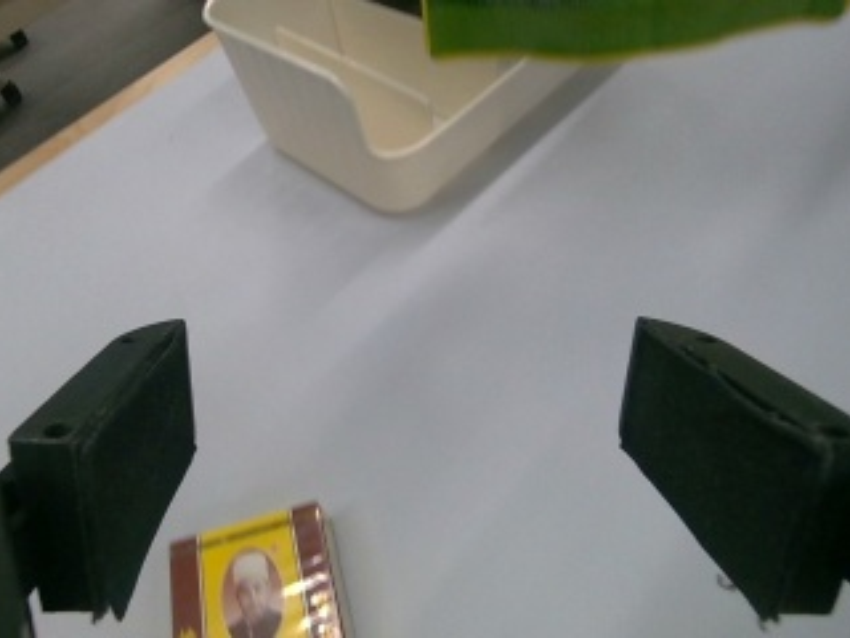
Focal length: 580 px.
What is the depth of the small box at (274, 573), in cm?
21.2
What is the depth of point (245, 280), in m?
0.314
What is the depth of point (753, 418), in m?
0.071
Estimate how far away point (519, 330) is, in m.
0.266
